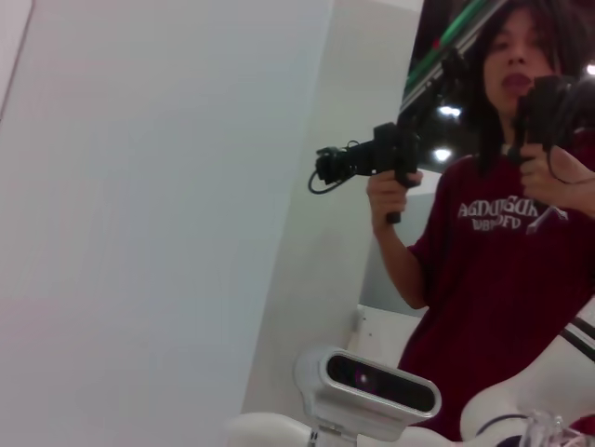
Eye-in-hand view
Measured in 3D, the distance from the spot at pixel (27, 48) to the person at (502, 233) is 82.4 centimetres.
Measured in 3D, the distance from the spot at pixel (567, 230) to the spot at pixel (583, 375) is 57.8 centimetres.
Measured in 3D, the distance from the spot at pixel (482, 324) to the spot at pixel (16, 127) is 81.6 centimetres.
Measured in 3D, the distance from the spot at pixel (245, 93) to the spot at pixel (259, 26) is 10.3 centimetres.
Between the person at (502, 233) and the spot at pixel (583, 375), the one closer to the camera is the spot at pixel (583, 375).
Of the spot at pixel (567, 230) and the spot at pixel (27, 48), the camera is farther from the spot at pixel (567, 230).
The estimated depth of the spot at pixel (482, 324) from the camera is 102.4 centimetres.
From the viewpoint of this photo, the spot at pixel (259, 26) is 82.6 centimetres away.
